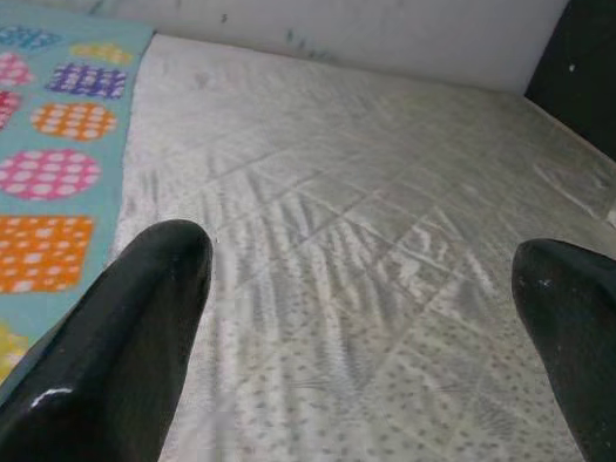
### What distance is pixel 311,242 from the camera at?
Estimated at 674 millimeters.

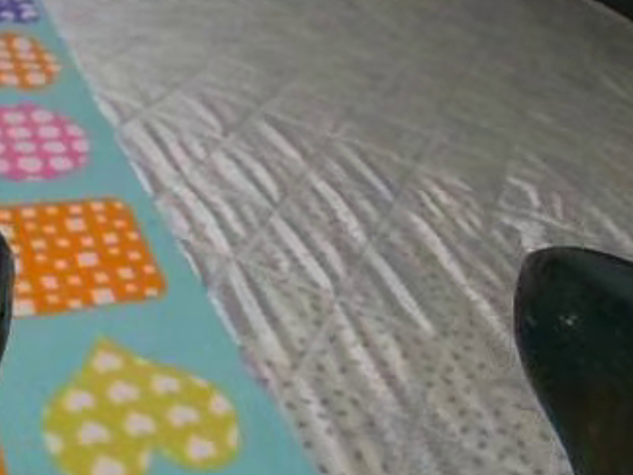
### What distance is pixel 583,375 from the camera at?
Estimated at 92 millimeters.

